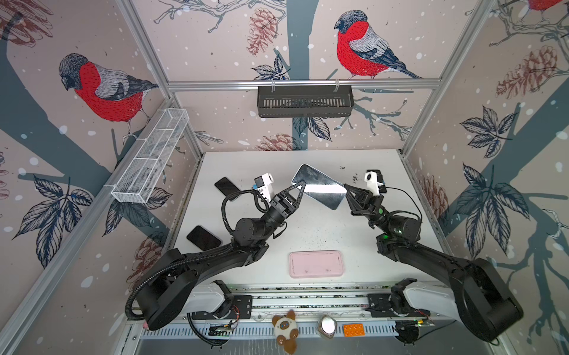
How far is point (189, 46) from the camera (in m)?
0.88
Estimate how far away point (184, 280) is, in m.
0.42
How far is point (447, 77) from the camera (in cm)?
92.8
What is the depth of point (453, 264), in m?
0.47
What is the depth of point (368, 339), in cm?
69.2
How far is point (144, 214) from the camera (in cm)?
83.8
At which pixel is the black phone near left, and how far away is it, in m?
(196, 234), 0.932 m
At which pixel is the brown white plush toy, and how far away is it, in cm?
(286, 331), 67.1 cm
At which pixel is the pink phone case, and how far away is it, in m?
(310, 263), 0.818 m
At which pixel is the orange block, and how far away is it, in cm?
(353, 329), 69.3 cm
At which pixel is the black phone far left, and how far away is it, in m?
(225, 185), 1.072 m
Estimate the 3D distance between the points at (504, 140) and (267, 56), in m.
0.89
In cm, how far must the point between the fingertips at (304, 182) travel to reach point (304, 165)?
4.8
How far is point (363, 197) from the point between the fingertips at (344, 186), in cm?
6.4
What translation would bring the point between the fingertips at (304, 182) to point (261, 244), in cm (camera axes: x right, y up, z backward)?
-12.2, -17.8, 0.0
